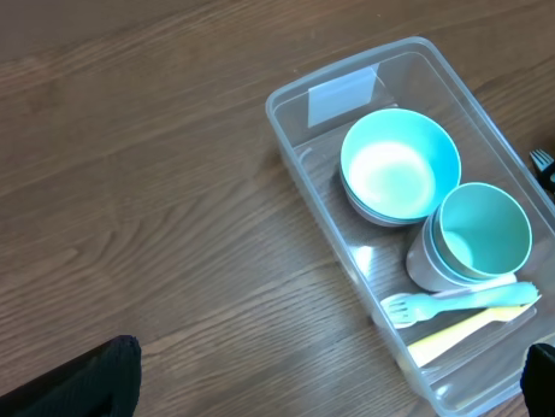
- In which lateral direction, left or right, does the container @ [395, 76] sit relative to the gripper?
- Right, as far as I can tell.
- gripper cam: up or down to line up with the container @ [395, 76]?
- Up, as the camera sees it.
- Approach-axis distance from fingertips to the container @ [395, 76], please.
- Roughly 14.9 inches ahead of the tips.
